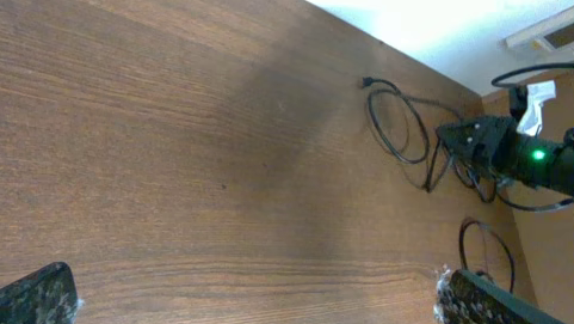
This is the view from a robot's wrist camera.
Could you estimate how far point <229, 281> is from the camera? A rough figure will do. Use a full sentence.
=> The estimated depth of point <229, 281> from the camera is 15 inches.
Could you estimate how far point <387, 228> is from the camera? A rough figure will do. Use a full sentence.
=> The estimated depth of point <387, 228> from the camera is 22 inches.
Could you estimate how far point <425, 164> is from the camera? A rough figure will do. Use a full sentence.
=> The estimated depth of point <425, 164> from the camera is 28 inches.
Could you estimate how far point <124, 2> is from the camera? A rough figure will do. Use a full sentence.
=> The estimated depth of point <124, 2> from the camera is 15 inches.
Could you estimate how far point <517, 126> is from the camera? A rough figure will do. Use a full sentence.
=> The estimated depth of point <517, 126> from the camera is 20 inches.
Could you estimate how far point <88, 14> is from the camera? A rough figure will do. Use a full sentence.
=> The estimated depth of point <88, 14> from the camera is 14 inches.
